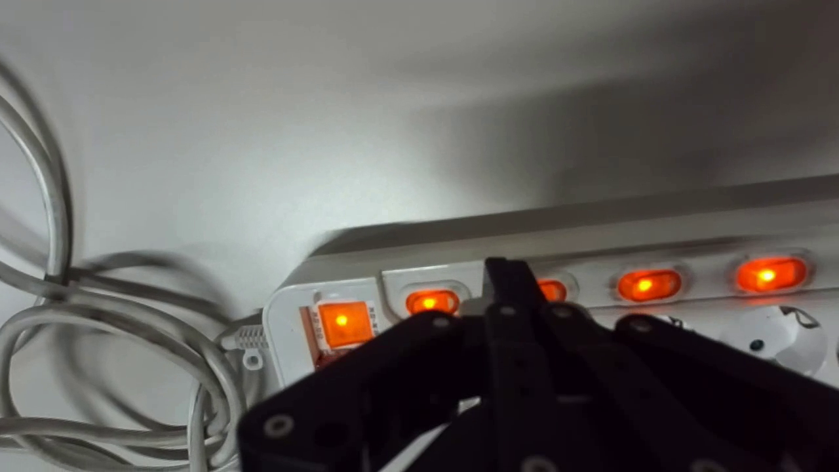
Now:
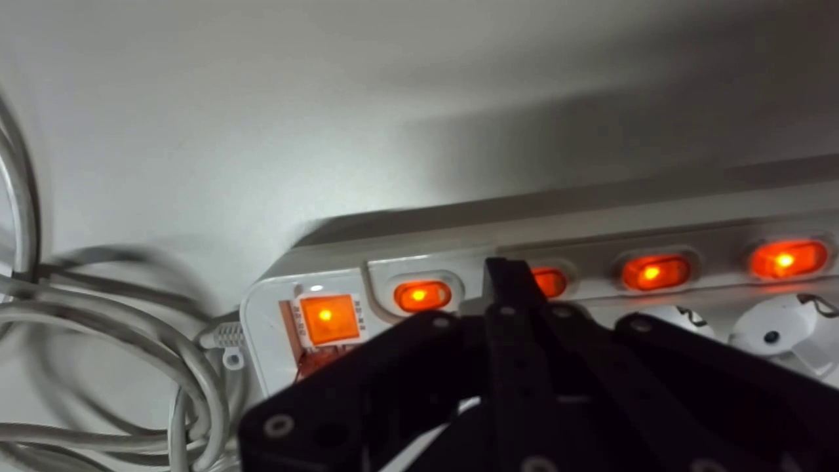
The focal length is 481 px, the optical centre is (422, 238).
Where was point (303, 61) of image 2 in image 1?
[324, 84]
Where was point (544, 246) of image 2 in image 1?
[546, 259]
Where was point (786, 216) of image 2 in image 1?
[768, 235]
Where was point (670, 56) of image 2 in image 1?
[664, 84]
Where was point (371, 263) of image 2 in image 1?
[385, 273]
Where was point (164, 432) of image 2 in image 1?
[183, 428]
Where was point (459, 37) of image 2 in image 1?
[469, 64]
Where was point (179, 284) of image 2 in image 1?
[202, 288]
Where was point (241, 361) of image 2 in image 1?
[260, 362]
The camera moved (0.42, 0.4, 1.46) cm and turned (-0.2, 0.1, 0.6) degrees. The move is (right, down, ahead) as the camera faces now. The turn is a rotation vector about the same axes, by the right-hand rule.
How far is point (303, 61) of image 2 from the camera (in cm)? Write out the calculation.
In image 1: (324, 84)
Lens distortion: small
Without the rotation = (324, 84) rotated by (0.2, -0.1, -0.6) degrees = (321, 83)
Parallax in y = 83 - 61 = 22 px
Pixels from centre = 83 - 238 = -155 px
Depth = (focal length × move down - pixels from centre × move ahead) / parallax = (481 × 0.4 - (-155) × 1.46) / 22 = (192.4 - (-226.3)) / 22 = 418.7 / 22 = 19.0 cm
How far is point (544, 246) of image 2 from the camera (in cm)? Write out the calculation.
In image 1: (546, 259)
Lens distortion: small
Without the rotation = (546, 259) rotated by (0.2, -0.1, -0.6) degrees = (545, 256)
Parallax in y = 256 - 246 = 10 px
Pixels from centre = 256 - 238 = 18 px
Depth = (focal length × move down - pixels from centre × move ahead) / parallax = (481 × 0.4 - 18 × 1.46) / 10 = (192.4 - 26.28) / 10 = 166.12 / 10 = 16.6 cm
